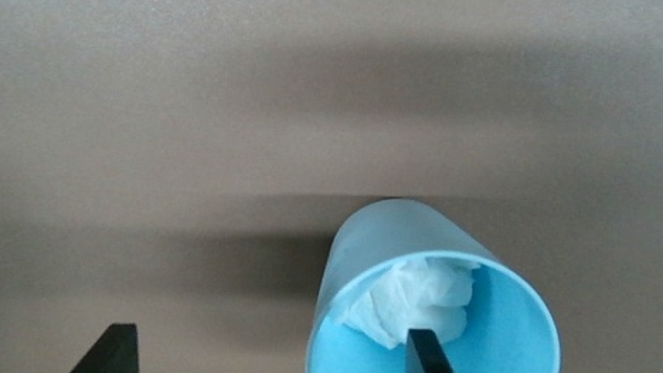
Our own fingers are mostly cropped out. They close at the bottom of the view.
Distance of the light-blue cup from the gripper fingertips?
[A] 3.3 in [B] 5.4 in
A
